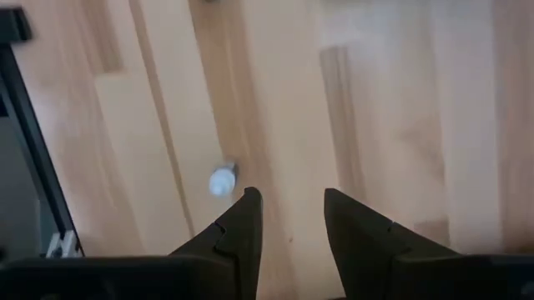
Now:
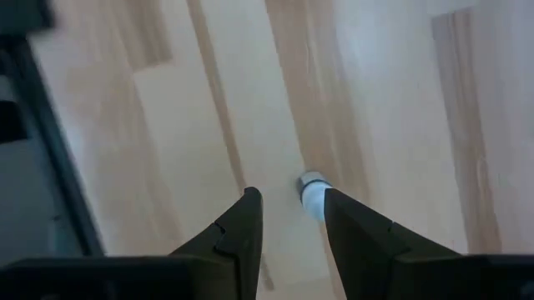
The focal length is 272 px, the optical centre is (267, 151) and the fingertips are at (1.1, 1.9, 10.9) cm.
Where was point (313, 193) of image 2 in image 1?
[219, 176]
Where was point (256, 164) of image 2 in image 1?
[187, 155]
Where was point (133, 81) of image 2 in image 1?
[93, 84]
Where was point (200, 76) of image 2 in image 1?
[145, 83]
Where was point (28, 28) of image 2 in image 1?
[11, 39]
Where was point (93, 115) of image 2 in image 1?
[62, 108]
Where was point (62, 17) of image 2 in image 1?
[37, 30]
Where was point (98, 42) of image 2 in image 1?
[65, 52]
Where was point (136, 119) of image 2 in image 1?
[95, 113]
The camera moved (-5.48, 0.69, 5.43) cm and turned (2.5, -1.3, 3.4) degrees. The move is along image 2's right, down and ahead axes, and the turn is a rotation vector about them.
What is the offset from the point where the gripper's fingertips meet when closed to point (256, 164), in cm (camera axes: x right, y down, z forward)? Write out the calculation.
Match in image 1: (187, 155)
Lens distortion: small
Corrected for the turn = (187, 155) rotated by (-2.5, 1.3, -3.4) degrees = (194, 171)
Disparity in x = 194 - 256 = -62 px
Pixels from centre = 194 - 267 = -73 px
Depth = (focal length * move right - pixels from centre * move ahead) / disparity = (272 * (-5.48) - (-73) * 5.43) / (-62) = (-1490.56 - (-396.39)) / (-62) = -1094.17 / (-62) = 17.6 cm
Right of the camera = (x - centre x) * depth / focal length = (256 - 267) * 17.6 / 272 = -0.7 cm
Down from the camera = (y - centre y) * depth / focal length = (164 - 151) * 17.6 / 272 = 0.8 cm
Offset = (right, down, depth) - fingertips = (-0.7, 0.8, 17.6) - (1.1, 1.9, 10.9) = (-1.8, -1.1, 6.7) cm
Between the fingers? no
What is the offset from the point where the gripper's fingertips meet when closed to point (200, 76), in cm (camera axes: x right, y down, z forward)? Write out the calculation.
Match in image 1: (145, 83)
Lens distortion: small
Corrected for the turn = (145, 83) rotated by (-2.5, 1.3, -3.4) degrees = (150, 103)
Disparity in x = 150 - 200 = -50 px
Pixels from centre = 150 - 267 = -117 px
Depth = (focal length * move right - pixels from centre * move ahead) / disparity = (272 * (-5.48) - (-117) * 5.43) / (-50) = (-1490.56 - (-635.31)) / (-50) = -855.25 / (-50) = 17.1 cm
Right of the camera = (x - centre x) * depth / focal length = (200 - 267) * 17.1 / 272 = -4.2 cm
Down from the camera = (y - centre y) * depth / focal length = (76 - 151) * 17.1 / 272 = -4.7 cm
Offset = (right, down, depth) - fingertips = (-4.2, -4.7, 17.1) - (1.1, 1.9, 10.9) = (-5.3, -6.6, 6.2) cm
Between the fingers? no
